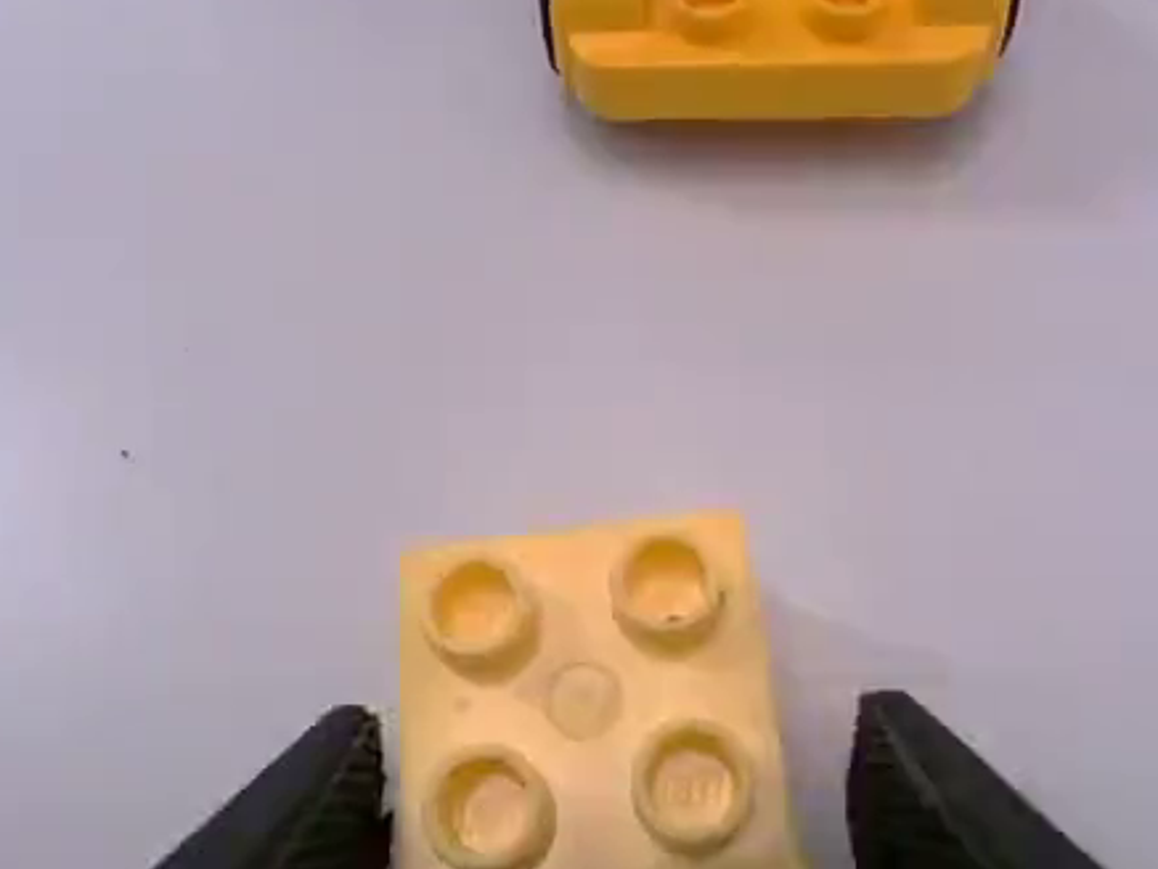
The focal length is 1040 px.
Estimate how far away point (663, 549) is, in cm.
9.1
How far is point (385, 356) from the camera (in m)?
0.130
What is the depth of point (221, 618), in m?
0.114
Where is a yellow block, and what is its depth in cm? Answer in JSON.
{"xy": [597, 849], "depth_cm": 7.9}
